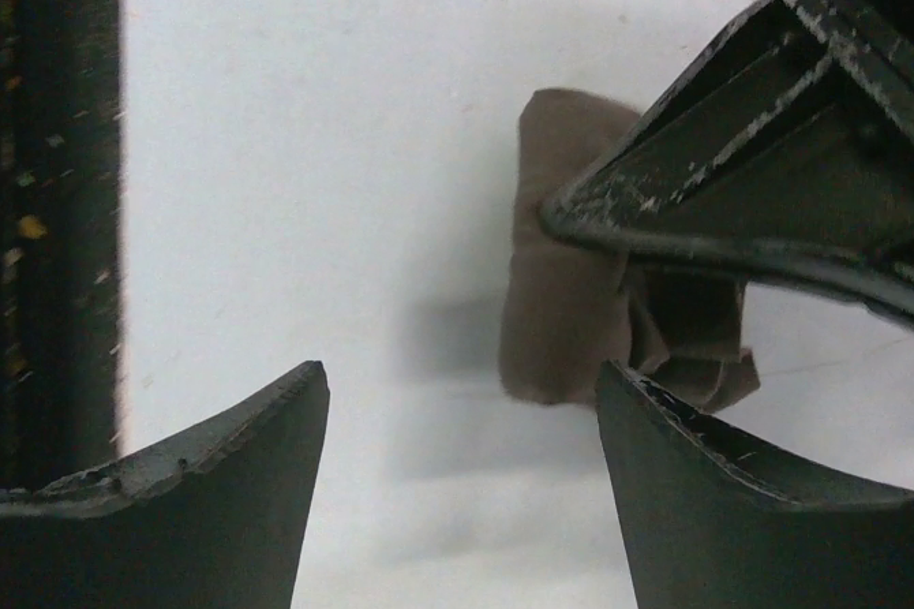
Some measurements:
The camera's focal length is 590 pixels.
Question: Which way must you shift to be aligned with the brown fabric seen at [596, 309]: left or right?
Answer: right

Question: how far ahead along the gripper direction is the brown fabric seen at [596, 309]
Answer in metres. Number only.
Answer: 0.023

